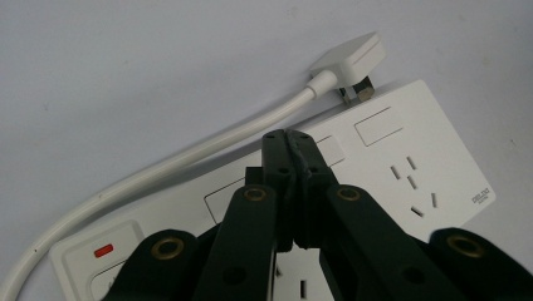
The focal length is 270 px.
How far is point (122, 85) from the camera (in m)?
0.15
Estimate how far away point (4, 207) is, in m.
0.13
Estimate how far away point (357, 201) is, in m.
0.07
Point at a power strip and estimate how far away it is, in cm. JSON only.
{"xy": [395, 152], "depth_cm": 14.9}
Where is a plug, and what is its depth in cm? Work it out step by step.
Pixel: (353, 58)
Opposite edges: (334, 88), (380, 42)
Size in pixels = √((380 − 334)² + (88 − 42)²) = 65 px
Actual size ≈ 3.6 cm
Distance from the camera = focal length × actual size ÷ size in pixels = 270 × 3.6 ÷ 65 = 15.0 cm
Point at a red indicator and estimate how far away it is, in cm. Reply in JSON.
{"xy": [106, 248], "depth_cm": 10.7}
